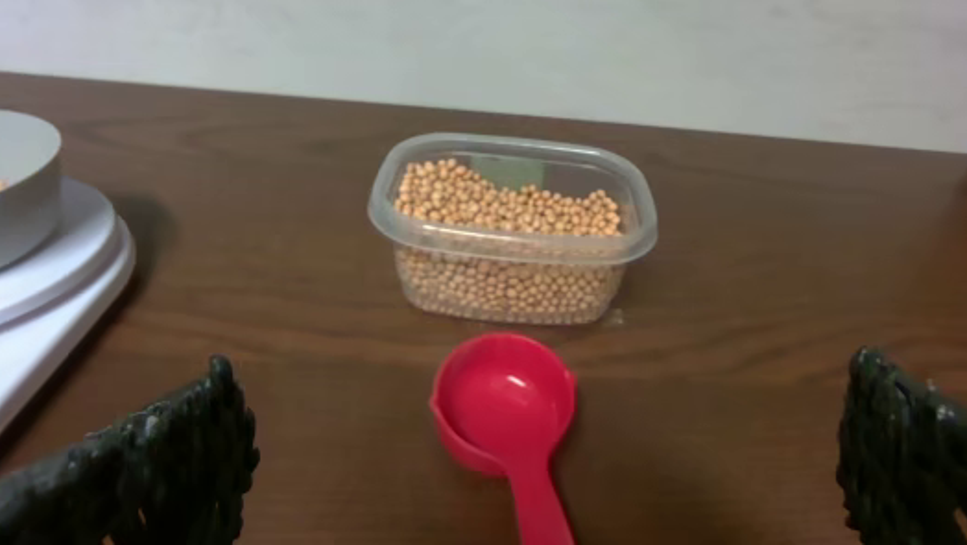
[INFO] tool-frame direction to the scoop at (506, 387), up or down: down
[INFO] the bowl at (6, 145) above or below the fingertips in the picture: above
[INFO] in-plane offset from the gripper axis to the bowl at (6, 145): 0.292 meters left and 0.032 meters down
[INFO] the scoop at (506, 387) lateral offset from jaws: 0.015 meters left
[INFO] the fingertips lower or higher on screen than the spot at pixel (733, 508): higher
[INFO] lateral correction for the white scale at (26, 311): left
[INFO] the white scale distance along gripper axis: 0.163 meters
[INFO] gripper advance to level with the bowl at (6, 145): 0.237 meters
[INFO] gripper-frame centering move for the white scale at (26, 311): 0.243 meters left and 0.090 meters down
